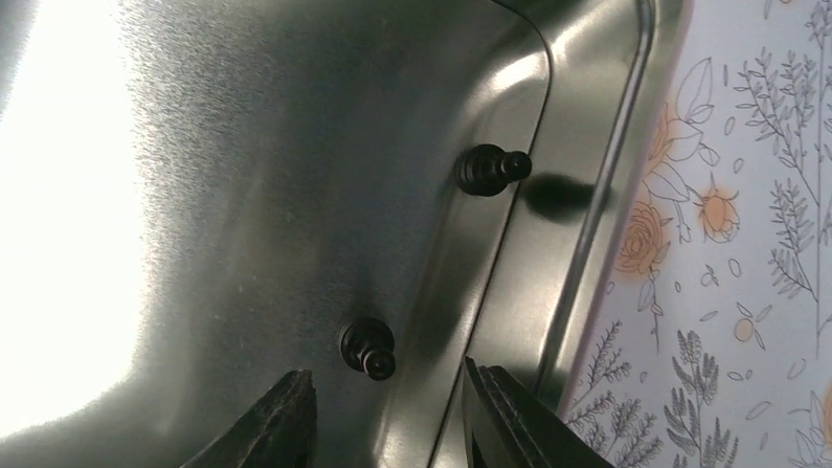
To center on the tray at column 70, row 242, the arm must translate left.
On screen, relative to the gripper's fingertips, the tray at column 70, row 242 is higher.
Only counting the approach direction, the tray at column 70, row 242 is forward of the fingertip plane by 0.033 metres.
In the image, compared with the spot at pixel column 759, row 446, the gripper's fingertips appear higher.
